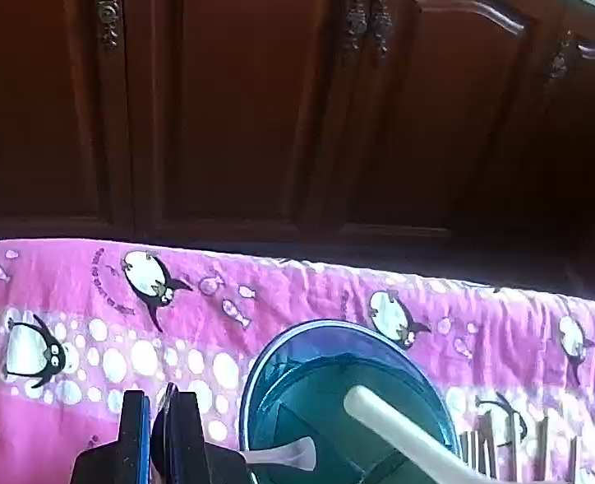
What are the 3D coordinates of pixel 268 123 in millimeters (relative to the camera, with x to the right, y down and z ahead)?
(-47, -217, 915)

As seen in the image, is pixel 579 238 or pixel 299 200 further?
pixel 579 238

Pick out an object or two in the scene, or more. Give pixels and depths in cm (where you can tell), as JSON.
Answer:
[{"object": "white plastic rice scoop", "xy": [449, 475]}, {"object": "pink penguin-print cloth", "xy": [79, 343], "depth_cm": 33.0}]

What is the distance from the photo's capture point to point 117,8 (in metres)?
0.701

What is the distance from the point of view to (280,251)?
116.1cm

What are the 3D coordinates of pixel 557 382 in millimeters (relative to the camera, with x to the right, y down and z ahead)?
(249, 117, 414)

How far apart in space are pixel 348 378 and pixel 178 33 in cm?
66.8

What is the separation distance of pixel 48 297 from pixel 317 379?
0.695 feet

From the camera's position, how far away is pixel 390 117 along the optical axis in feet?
3.095

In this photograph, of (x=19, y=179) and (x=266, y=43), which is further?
(x=19, y=179)

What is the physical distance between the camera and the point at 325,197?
1.063 meters

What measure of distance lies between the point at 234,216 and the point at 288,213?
11.6 centimetres

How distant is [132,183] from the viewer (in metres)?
0.953

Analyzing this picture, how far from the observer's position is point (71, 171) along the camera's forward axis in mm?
903

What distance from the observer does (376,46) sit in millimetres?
833

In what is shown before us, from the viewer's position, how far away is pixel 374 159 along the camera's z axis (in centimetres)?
101.0

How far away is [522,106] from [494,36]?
0.178m

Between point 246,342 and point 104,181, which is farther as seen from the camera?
point 104,181
